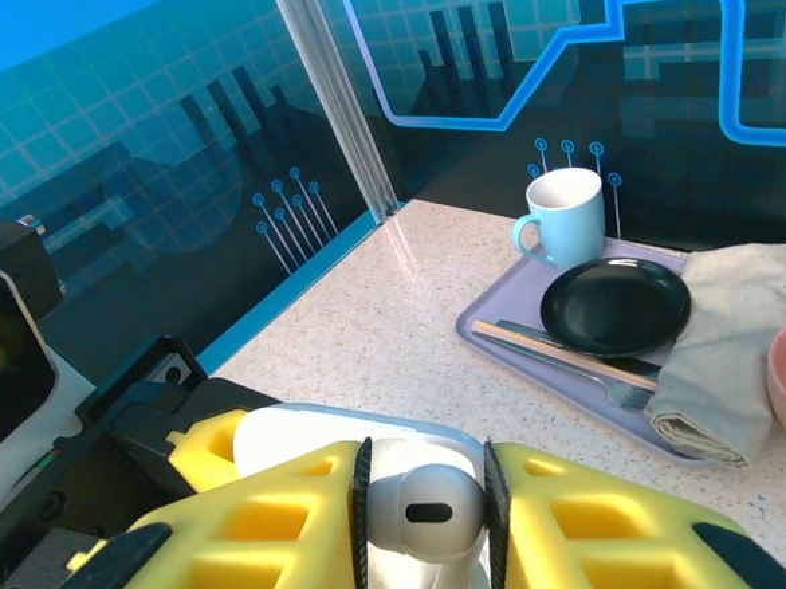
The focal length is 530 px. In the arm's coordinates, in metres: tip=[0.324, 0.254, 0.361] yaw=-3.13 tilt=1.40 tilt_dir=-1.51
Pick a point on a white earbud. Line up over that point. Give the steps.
White earbud: pixel (429, 517)
Spot straight below the gripper: (428, 468)
Error right in the picture: about 0.001 m
Error up in the picture: about -0.010 m
Picture right, in the arm's axes = (cos(yaw), sin(yaw)) = (cos(-3.13), sin(-3.13)) = (-1.000, -0.012)
Picture up, in the arm's axes = (-sin(yaw), cos(yaw)) = (0.012, -1.000)
Move = error right * picture right + error up * picture up = 0.001 * (-1.000, -0.012) + (-0.010) * (0.012, -1.000) = (-0.001, 0.010) m
Goal = tip + move = (0.324, 0.254) + (-0.001, 0.010) = (0.323, 0.264) m
Length of the move = sqrt((-0.001)^2 + 0.010^2) = 0.010 m
Lined up to begin with (within 0.02 m)? 0.010 < 0.02, so yes
